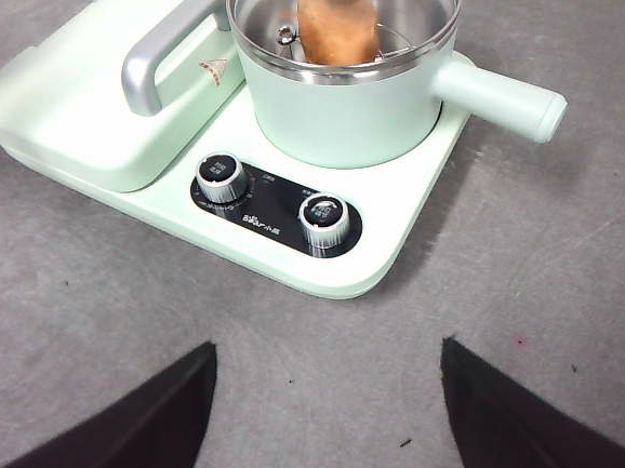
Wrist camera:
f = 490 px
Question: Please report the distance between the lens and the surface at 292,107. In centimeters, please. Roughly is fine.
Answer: about 33cm

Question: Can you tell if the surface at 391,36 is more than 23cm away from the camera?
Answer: yes

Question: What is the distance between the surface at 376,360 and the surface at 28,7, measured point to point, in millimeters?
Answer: about 621mm

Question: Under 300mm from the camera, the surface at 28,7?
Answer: no

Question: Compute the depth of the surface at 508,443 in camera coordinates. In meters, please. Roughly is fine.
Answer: about 0.08m

